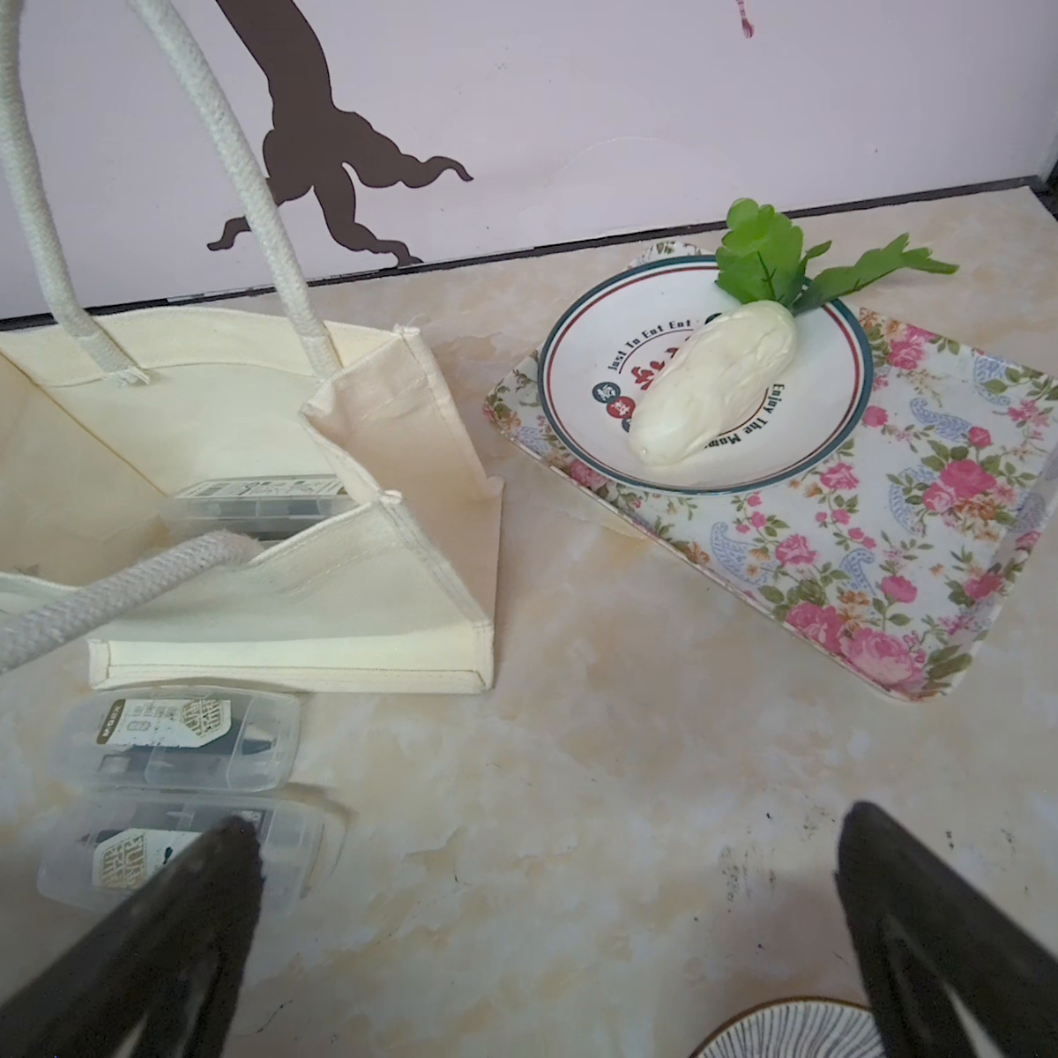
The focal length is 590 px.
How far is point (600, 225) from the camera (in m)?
0.53
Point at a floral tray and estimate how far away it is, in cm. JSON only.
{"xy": [879, 553], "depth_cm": 31.0}
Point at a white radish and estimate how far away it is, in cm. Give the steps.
Position in the image: (708, 387)
Edge pixels: (644, 463), (781, 305)
Size in the image = √((781 - 644)² + (463 - 305)²) = 209 px
Real size ≈ 12.3 cm
Distance from the camera = focal length × real size / size in the image = 590 × 12.3 / 209 = 34.7 cm
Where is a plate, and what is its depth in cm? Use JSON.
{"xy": [614, 339], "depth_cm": 41.4}
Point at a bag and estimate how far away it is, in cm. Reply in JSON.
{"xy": [85, 416], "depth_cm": 31.0}
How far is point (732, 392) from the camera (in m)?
0.33
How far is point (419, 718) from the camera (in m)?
0.30
